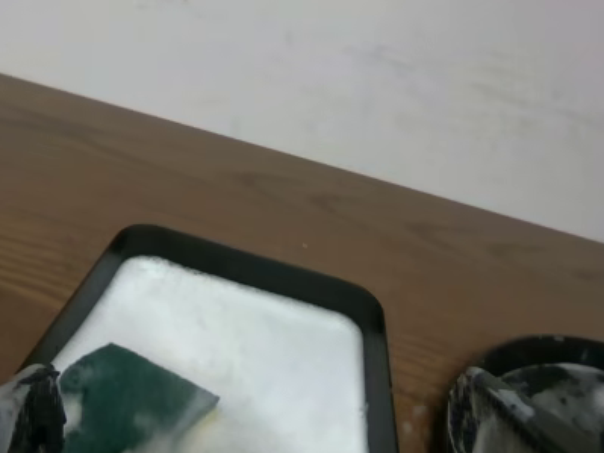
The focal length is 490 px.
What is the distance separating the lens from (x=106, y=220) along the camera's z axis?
400 mm

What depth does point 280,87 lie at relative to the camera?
56.5 cm

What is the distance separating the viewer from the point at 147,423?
0.235 m

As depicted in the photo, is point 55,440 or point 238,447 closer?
point 55,440

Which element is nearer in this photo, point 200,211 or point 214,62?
point 200,211

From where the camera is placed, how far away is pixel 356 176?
621mm

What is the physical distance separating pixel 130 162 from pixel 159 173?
0.107 ft

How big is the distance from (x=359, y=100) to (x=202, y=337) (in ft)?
1.182

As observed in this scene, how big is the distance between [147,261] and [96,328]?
0.228ft

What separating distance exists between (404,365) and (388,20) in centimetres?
35.7

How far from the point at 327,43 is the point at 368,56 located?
48 millimetres

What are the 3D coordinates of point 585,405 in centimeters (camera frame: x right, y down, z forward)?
(20.8, 13.2, 38.2)

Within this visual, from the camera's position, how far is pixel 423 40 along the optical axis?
53.6 cm

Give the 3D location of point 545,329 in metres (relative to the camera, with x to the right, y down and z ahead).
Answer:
(0.217, 0.092, 0.461)

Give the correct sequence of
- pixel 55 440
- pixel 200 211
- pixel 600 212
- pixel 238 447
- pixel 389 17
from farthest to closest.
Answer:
pixel 600 212, pixel 389 17, pixel 200 211, pixel 238 447, pixel 55 440

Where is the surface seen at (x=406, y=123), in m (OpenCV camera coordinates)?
(0.120, -0.120, 0.585)

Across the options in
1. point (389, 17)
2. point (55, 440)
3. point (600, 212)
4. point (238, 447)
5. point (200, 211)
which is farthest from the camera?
point (600, 212)

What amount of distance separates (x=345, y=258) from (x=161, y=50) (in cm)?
31.5

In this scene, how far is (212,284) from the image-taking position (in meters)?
0.351

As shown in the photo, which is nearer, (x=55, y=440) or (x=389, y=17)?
(x=55, y=440)

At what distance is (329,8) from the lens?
0.520 m

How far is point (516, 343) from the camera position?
39.0 centimetres

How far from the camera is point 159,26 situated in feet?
1.739
